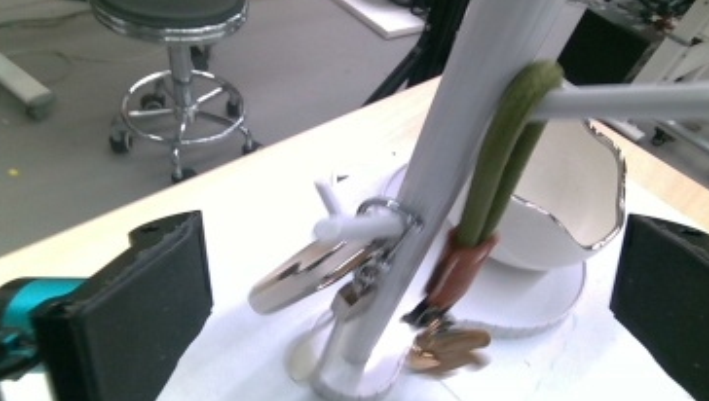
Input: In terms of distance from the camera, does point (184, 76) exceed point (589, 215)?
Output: yep
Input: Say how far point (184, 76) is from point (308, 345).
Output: 101.1 cm
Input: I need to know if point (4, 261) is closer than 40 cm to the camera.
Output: yep
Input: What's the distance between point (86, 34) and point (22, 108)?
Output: 44.2 cm
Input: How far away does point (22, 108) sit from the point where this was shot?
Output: 122.3 cm
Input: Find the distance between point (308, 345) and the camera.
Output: 24.1 cm
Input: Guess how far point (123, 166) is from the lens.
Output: 114.1 cm
